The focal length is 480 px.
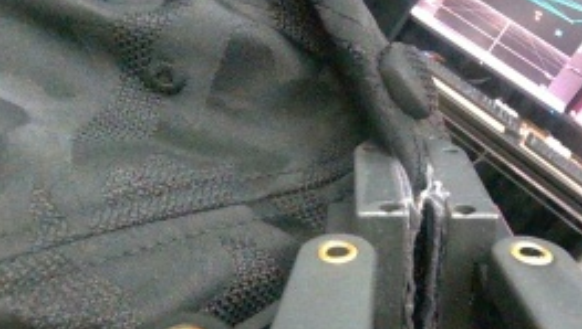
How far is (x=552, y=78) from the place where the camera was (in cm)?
142.0

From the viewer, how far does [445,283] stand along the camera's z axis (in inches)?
3.15

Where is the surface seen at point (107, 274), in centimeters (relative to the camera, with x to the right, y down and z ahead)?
(-3.6, 2.2, 10.2)

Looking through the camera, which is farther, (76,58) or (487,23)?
(487,23)

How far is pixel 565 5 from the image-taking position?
1354mm

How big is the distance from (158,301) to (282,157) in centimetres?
5.1

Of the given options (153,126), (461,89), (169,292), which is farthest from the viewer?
(461,89)

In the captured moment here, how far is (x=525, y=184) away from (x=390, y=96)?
1084 mm

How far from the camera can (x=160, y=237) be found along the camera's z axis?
11.1 cm

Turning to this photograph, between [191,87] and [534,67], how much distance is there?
155.8cm

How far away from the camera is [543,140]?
1.397 metres

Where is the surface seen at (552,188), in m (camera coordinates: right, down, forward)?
(0.589, 0.056, 1.017)

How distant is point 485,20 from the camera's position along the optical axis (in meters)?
1.479

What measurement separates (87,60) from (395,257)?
0.096m

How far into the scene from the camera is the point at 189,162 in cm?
12.9

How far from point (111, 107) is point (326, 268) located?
3.34 inches

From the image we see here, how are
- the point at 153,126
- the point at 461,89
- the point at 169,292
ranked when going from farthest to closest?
the point at 461,89 > the point at 153,126 > the point at 169,292

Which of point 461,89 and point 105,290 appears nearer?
point 105,290

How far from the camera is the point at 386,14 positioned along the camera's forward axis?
195.0 centimetres

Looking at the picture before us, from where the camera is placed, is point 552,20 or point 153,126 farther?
point 552,20

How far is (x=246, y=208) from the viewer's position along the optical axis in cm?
12.2

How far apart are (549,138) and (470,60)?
0.370 m

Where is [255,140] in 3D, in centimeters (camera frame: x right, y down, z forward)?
(-0.9, -0.7, 13.5)
